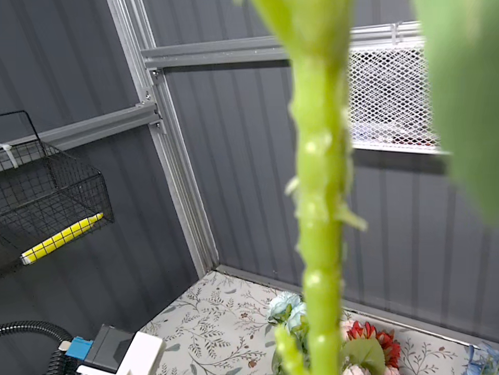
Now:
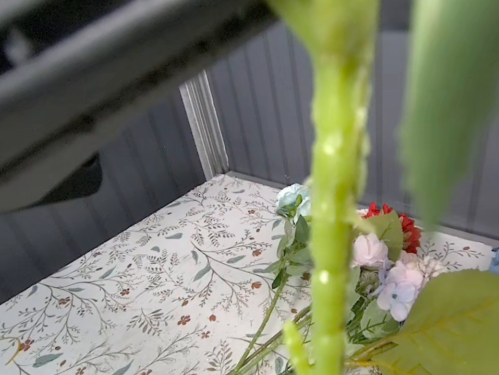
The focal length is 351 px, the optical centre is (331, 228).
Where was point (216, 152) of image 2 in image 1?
[205, 243]
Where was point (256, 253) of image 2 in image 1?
[251, 363]
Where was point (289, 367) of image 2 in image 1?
out of view
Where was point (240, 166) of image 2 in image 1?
[229, 259]
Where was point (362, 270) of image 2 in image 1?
out of view
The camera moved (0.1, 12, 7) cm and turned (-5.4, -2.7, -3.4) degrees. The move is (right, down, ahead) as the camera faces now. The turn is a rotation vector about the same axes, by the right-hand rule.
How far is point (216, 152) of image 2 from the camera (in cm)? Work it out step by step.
In image 1: (205, 243)
Lens distortion: small, but non-square pixels can throw off triangulation
Estimated depth ≈ 84.5 cm
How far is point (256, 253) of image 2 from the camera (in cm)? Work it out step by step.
In image 1: (251, 363)
Lens distortion: small, but non-square pixels can throw off triangulation
Estimated depth ≈ 57.7 cm
